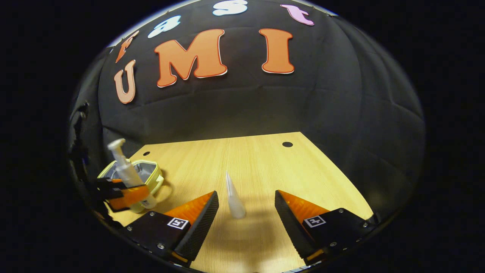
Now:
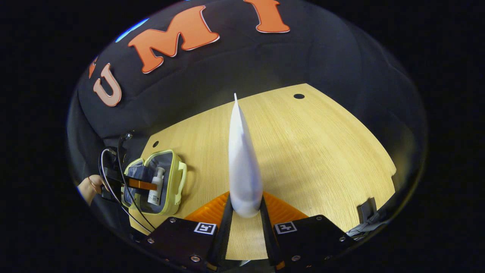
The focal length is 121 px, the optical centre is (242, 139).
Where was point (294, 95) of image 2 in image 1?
[283, 143]
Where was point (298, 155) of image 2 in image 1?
[264, 198]
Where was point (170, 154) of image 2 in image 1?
[154, 166]
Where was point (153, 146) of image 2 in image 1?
[143, 154]
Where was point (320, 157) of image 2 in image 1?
hidden
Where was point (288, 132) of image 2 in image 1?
[263, 176]
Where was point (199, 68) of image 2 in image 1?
[204, 99]
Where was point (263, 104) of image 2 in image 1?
[251, 145]
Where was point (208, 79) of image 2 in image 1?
[209, 111]
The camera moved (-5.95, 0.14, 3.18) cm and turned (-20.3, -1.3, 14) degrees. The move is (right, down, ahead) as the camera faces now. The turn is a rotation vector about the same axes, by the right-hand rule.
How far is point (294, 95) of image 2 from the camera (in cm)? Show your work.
Match in image 1: (283, 143)
Lens distortion: too large to triangulate
Depth by eye ≈ 52.4 cm
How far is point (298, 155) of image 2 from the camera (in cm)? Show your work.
Match in image 1: (264, 198)
Lens distortion: too large to triangulate
Depth by eye ≈ 32.3 cm
